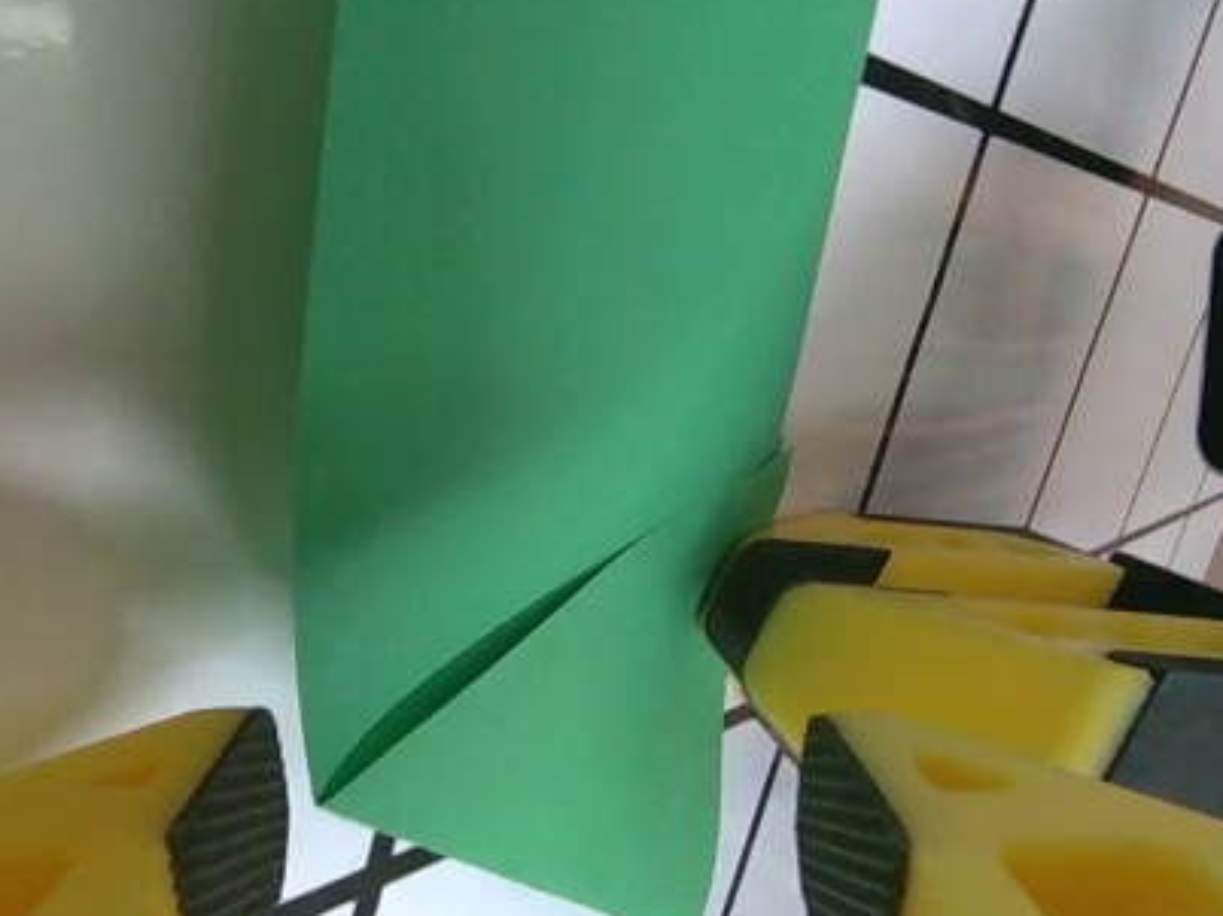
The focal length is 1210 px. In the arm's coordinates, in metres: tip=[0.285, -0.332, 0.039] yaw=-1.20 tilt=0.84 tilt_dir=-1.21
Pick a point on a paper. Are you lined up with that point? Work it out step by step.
Paper: pixel (591, 138)
Spot straight below the gripper: (337, 622)
Gap right in the image ≈ 0.033 m
Gap up in the image ≈ 0.038 m
Image right, in the arm's axes = (cos(yaw), sin(yaw)) = (cos(-1.20), sin(-1.20)) = (0.362, -0.932)
Image up, in the arm's axes = (-sin(yaw), cos(yaw)) = (0.932, 0.362)
Move = gap right × image right + gap up × image up = 0.033 × (0.362, -0.932) + 0.038 × (0.932, 0.362) = (0.047, -0.017) m
New position = tip + move = (0.285, -0.332) + (0.047, -0.017) = (0.332, -0.349) m
Length of the move = √(0.047² + (-0.017)²) = 0.050 m
Lined up (within 0.02 m)? 0.050 ≥ 0.02, so no
